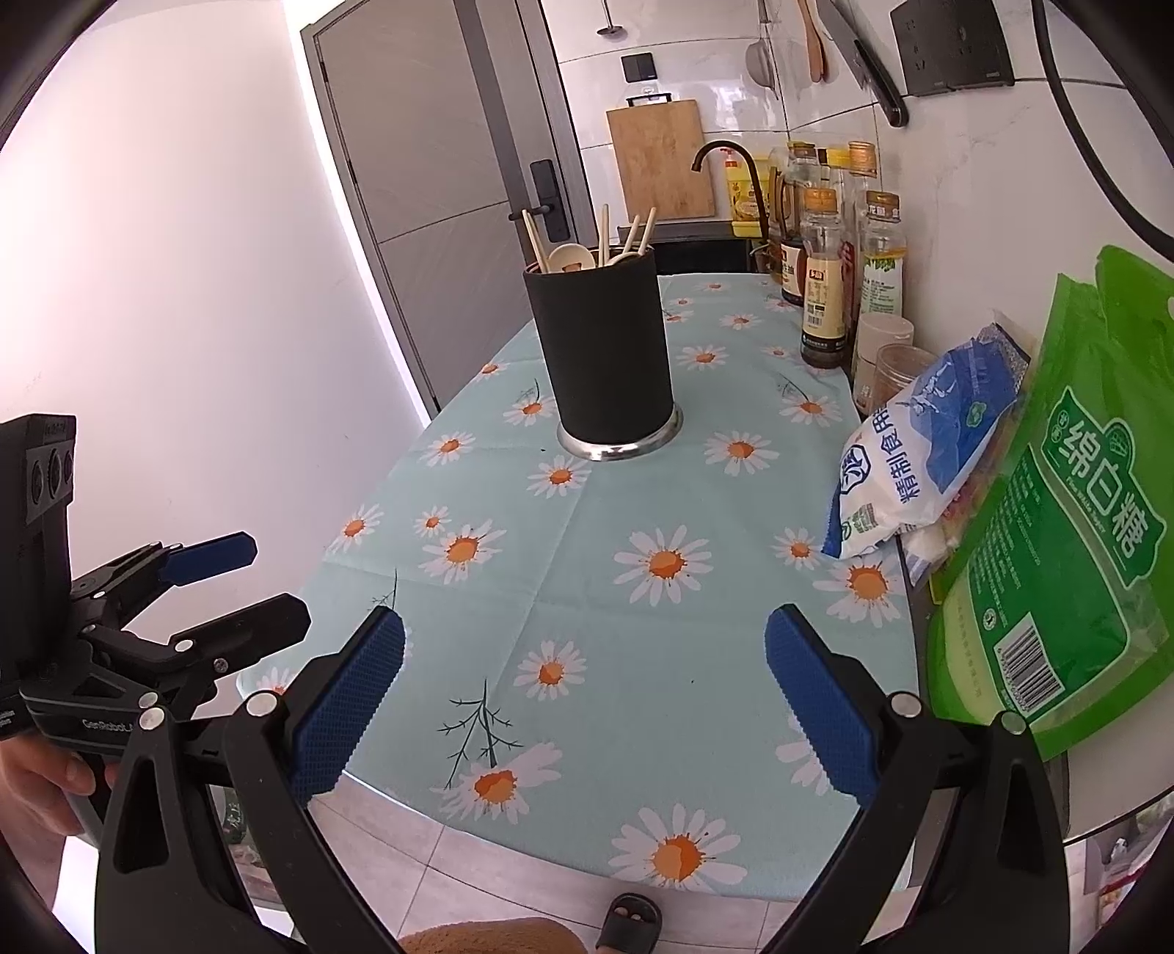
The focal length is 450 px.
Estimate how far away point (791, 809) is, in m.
0.156
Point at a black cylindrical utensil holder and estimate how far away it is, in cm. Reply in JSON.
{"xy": [601, 319], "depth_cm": 31.8}
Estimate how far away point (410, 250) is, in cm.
142.7
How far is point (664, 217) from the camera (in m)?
1.112
